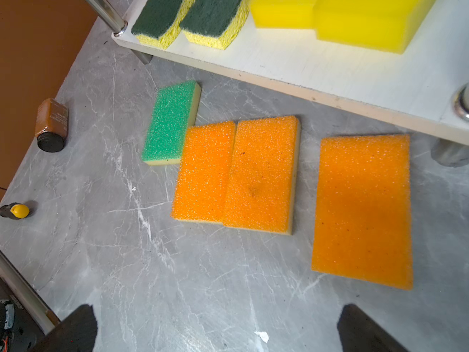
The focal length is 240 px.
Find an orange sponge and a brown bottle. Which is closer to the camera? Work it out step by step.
Orange sponge: pixel (205, 161), depth ≈ 28.8 cm
Brown bottle: pixel (52, 113), depth ≈ 49.7 cm
Compare the depths: 28.8 < 49.7
Closer to the camera: orange sponge
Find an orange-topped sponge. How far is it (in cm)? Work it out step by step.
Position in the image: (363, 246)
Endpoints: (358, 137), (362, 279)
Apparent size = sqrt((362 - 358)^2 + (279 - 137)^2) = 142 px
Real size ≈ 11.3 cm
Distance = focal length * real size / apparent size = 240 * 11.3 / 142 = 19.1 cm
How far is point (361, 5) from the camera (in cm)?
17.4
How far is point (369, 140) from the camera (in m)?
0.212
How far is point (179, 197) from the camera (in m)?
0.289
